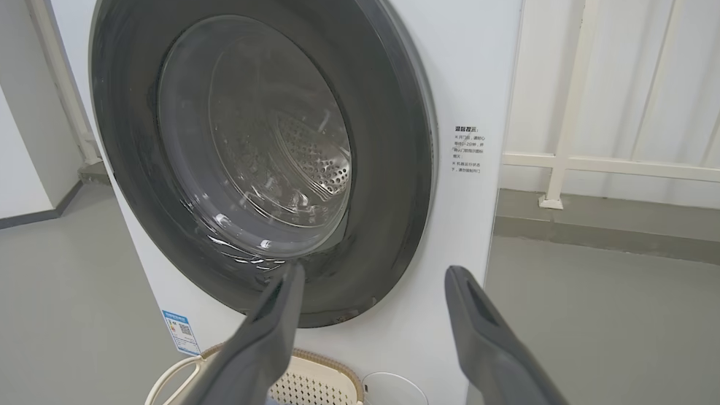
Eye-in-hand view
Let me check the distance from the surface at column 122, row 353 to the door at column 261, row 144. Report lengths in cm. Round it. Number only.
Answer:
60
Find the depth of the door at column 261, row 144. Report lengths in cm. Round it. Number only.
Answer:
48
Find the distance between the surface at column 528, row 167 and the camera. Report lengths in cm. Round it. Number only.
Answer:
120
Can you tell how far the surface at column 321, row 392 is from the camera (cm)? Round it. Number only.
Answer:
54
How much more depth does the surface at column 675, row 118 have than the surface at column 20, row 319 (cm)? Round it. Number only.
Answer:
14
How far from the surface at column 20, row 319 is the surface at column 648, row 233 (cm)? Round it. Number only.
Answer:
168
what is distance of the surface at column 648, row 233 to the camera
Report lengths in cm. Round it. Number only.
Answer:
100
